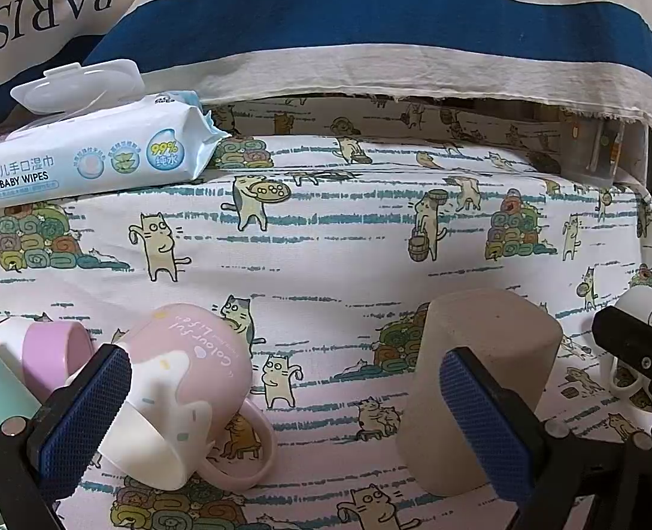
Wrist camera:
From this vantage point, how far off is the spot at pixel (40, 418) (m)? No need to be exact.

0.06

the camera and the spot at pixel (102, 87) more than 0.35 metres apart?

No

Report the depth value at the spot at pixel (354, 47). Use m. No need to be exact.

0.27

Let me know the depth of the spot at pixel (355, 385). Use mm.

273

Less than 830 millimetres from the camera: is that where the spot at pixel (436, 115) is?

Yes

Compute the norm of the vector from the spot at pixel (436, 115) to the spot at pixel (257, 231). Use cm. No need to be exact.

30

